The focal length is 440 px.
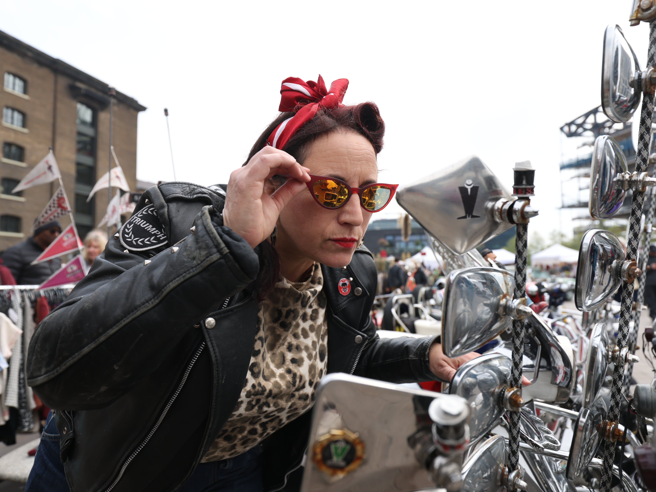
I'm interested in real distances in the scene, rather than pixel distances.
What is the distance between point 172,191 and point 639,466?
1.19 metres

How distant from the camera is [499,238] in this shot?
25.6 m

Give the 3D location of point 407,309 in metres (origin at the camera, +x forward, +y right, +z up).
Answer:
(6.31, 1.17, -0.93)

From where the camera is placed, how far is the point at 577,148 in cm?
274

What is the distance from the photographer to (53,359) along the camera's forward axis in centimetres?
93

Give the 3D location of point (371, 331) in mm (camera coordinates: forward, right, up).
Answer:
(1665, 170, -326)

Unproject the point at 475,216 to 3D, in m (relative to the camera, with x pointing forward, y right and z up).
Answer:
(0.89, 0.31, 0.06)

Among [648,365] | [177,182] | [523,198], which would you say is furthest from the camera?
[648,365]

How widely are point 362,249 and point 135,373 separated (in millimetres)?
1023

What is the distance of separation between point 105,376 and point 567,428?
2389 millimetres

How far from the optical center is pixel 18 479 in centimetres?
288

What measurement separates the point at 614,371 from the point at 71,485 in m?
1.44

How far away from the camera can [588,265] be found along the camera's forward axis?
37.0 inches

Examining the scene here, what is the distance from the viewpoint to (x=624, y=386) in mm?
1214

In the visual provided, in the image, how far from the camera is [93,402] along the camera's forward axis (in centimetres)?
97

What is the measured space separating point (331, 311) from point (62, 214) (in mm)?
5245

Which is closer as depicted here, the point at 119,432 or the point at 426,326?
the point at 119,432

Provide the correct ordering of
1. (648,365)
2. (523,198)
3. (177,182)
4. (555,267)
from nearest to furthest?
1. (523,198)
2. (177,182)
3. (648,365)
4. (555,267)

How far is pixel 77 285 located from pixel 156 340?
0.32 metres

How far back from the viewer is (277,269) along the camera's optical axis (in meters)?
1.30

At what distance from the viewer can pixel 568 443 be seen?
2235mm

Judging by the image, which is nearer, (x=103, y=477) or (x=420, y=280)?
(x=103, y=477)

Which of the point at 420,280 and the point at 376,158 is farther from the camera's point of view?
the point at 420,280
